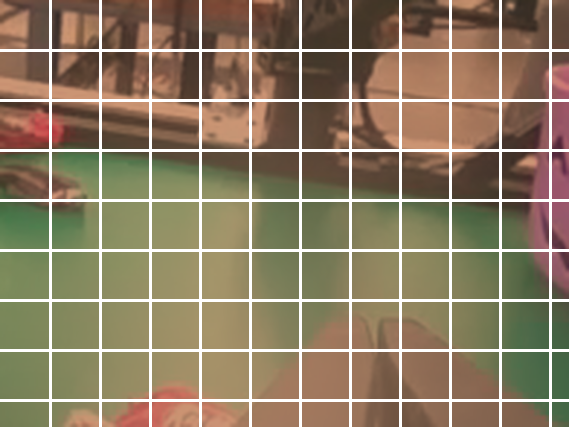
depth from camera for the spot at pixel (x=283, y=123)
76.1 cm

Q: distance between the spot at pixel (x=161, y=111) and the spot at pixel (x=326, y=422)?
76.3 cm

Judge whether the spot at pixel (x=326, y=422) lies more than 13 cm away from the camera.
No

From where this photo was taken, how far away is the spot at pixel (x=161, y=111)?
82.5 cm

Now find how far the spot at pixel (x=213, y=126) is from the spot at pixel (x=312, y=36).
13.0 cm

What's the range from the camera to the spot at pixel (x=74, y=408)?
41.4 cm

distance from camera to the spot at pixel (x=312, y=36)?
70.7 cm

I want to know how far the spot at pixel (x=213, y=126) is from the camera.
79.0 cm

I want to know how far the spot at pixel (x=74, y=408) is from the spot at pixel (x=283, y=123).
39.2 cm

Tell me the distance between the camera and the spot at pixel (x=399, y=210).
70.9 cm

